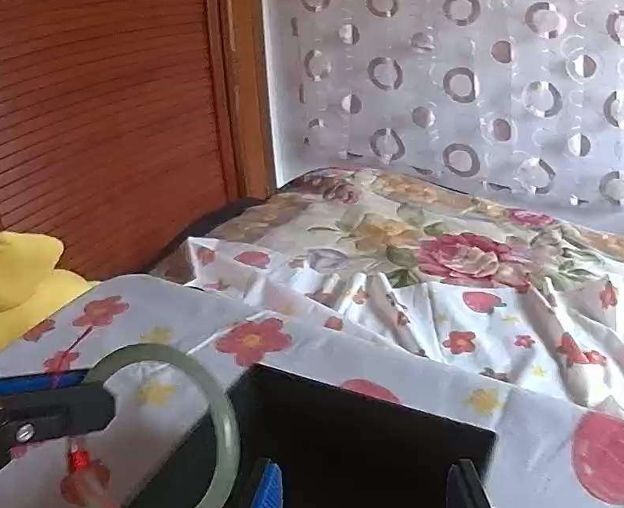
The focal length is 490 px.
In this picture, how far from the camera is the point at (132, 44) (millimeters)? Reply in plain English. The point at (132, 44) sits 974 millimeters from the camera.
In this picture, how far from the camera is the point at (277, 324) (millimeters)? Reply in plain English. The point at (277, 324) sits 376 millimeters from the camera.
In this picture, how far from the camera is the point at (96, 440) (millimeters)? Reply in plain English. The point at (96, 440) sits 281 millimeters from the camera.
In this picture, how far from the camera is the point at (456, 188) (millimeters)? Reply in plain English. The point at (456, 188) sits 2017 millimeters from the camera.
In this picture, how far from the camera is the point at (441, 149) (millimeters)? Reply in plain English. The point at (441, 149) sits 1986 millimeters from the camera.
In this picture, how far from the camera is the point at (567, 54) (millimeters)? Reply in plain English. The point at (567, 54) sits 1555 millimeters from the camera.
